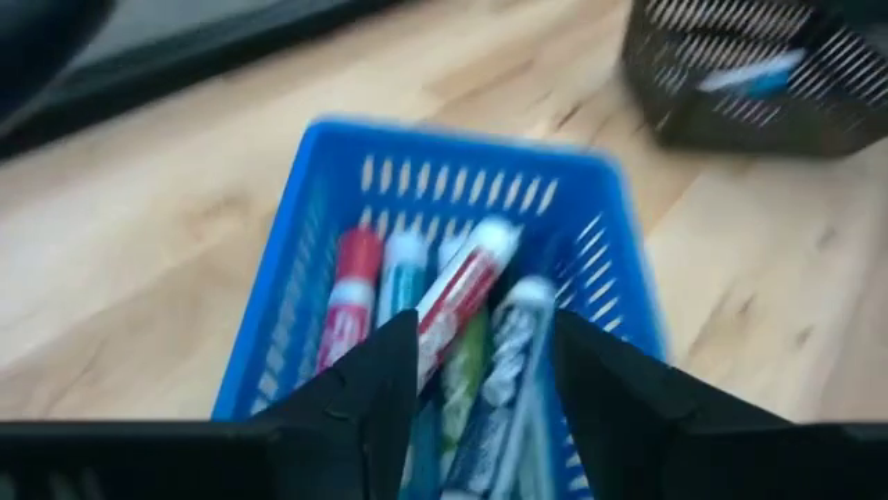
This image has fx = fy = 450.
Please report the distance between the fingertips and the pale green marker located at [466, 360]. Give it in centimeters. Roughly is fine. Answer in a sentence.
Distance from the claw tips to the pale green marker located at [466, 360] is estimated at 4 cm.
Must the end effector translate rightward to align with the blue basket located at [383, 175]?
no
How far should the end effector advance along its axis to be level with the blue basket located at [383, 175], in centimeters? Roughly is fine. Answer in a sentence.
Measured along the approach axis, the fingertips are short of the blue basket located at [383, 175] by 8 cm.
